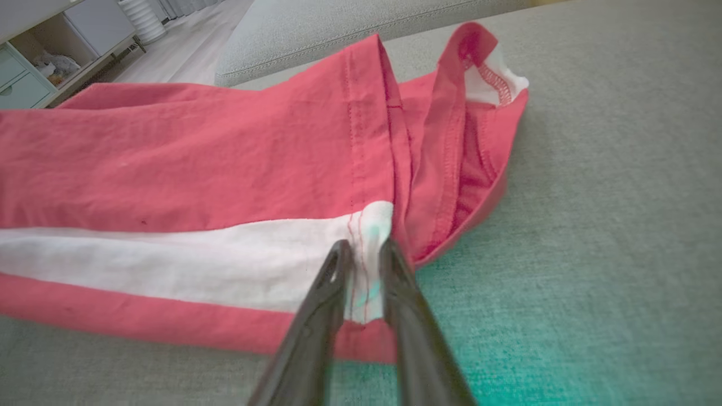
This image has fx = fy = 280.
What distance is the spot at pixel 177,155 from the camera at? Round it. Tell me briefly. 0.13 m, roughly.
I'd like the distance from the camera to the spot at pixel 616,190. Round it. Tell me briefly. 0.11 m from the camera.
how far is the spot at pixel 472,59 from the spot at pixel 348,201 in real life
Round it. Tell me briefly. It comes to 0.10 m.
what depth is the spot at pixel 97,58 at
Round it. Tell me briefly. Maybe 1.93 m.
